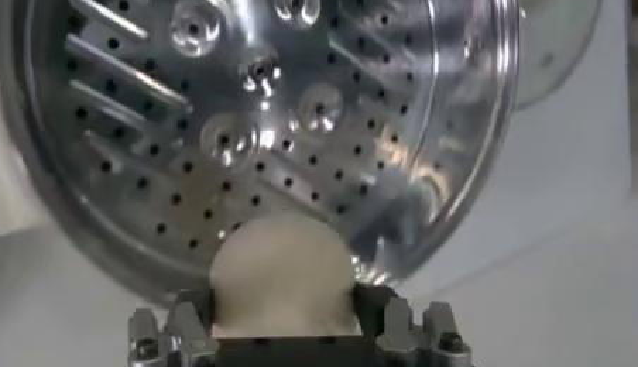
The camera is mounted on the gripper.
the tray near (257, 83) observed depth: 0.31 m
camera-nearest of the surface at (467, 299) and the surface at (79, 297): the surface at (79, 297)
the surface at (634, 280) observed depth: 0.72 m
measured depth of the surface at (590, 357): 0.61 m
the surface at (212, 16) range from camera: 0.30 m
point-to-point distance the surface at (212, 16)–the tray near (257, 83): 0.05 m
